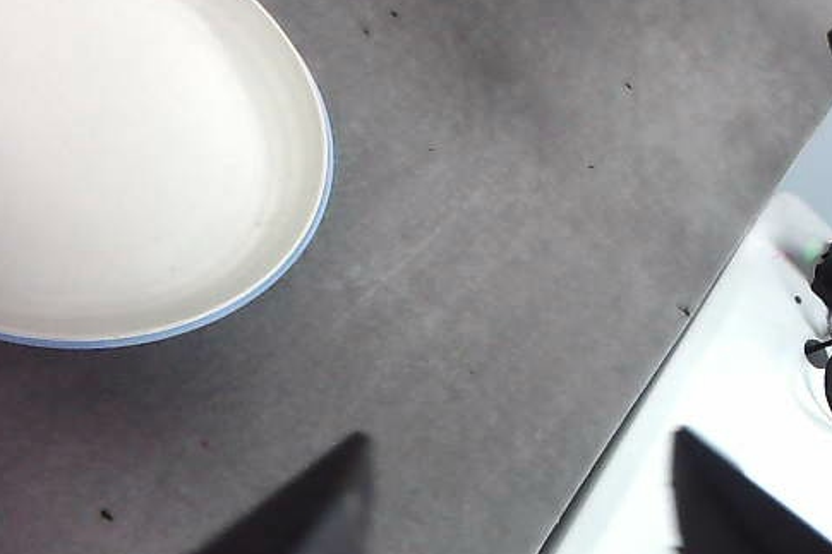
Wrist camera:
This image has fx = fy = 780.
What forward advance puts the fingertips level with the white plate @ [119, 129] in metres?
0.203
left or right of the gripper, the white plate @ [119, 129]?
left
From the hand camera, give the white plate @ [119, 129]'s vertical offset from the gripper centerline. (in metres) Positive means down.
-0.013
